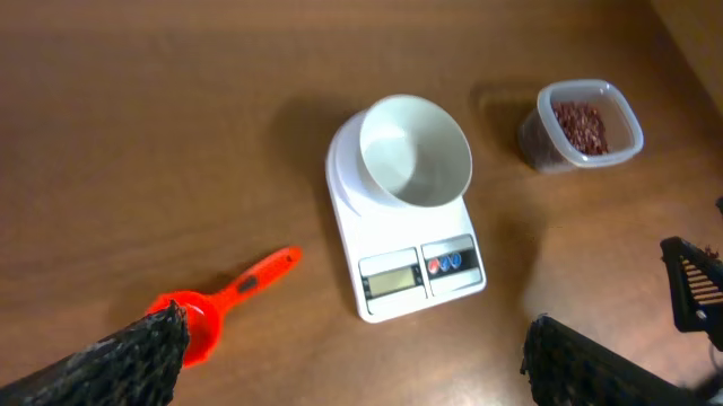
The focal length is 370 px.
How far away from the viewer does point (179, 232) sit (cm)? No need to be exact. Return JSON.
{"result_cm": 34}
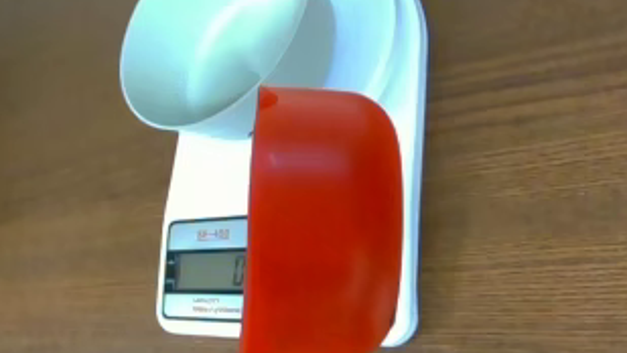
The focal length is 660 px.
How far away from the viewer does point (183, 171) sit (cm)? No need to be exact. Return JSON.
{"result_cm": 38}
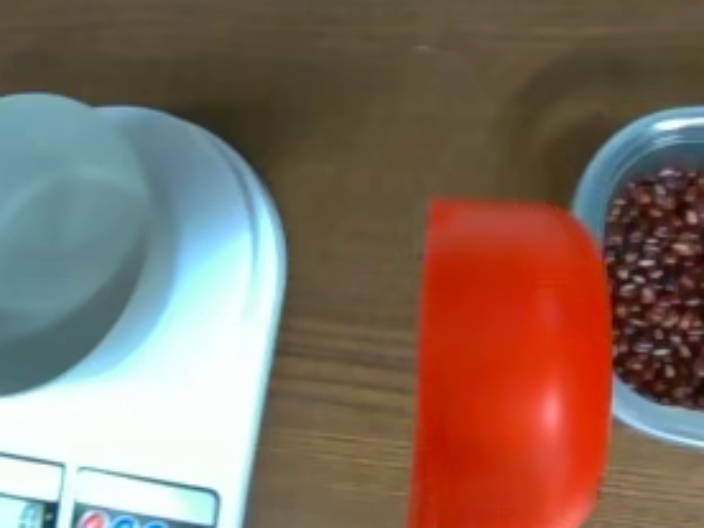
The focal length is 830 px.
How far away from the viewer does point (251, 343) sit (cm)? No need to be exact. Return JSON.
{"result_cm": 36}
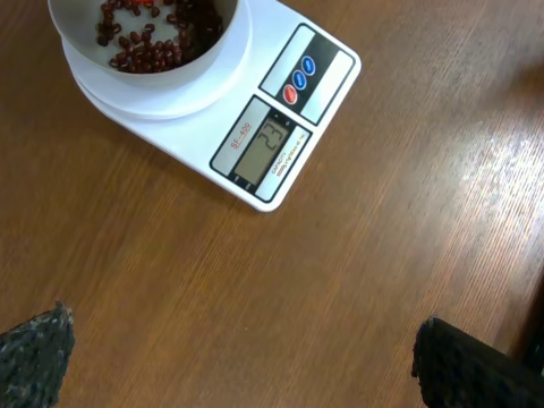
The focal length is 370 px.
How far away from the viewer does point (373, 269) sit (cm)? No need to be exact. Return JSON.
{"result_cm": 30}
